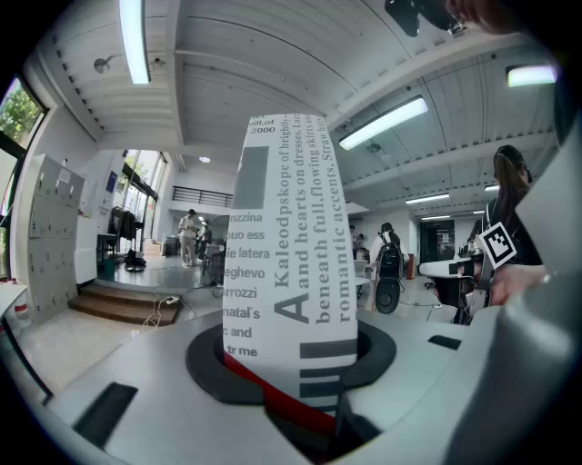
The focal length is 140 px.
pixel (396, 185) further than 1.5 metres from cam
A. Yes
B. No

A. Yes

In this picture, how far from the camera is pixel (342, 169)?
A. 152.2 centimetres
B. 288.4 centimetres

B. 288.4 centimetres

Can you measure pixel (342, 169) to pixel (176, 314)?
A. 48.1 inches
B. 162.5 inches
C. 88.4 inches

B. 162.5 inches

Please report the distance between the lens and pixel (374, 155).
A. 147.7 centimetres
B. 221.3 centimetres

B. 221.3 centimetres

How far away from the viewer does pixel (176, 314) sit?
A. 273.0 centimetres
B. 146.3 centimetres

B. 146.3 centimetres

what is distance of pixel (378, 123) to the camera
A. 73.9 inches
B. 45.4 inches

B. 45.4 inches

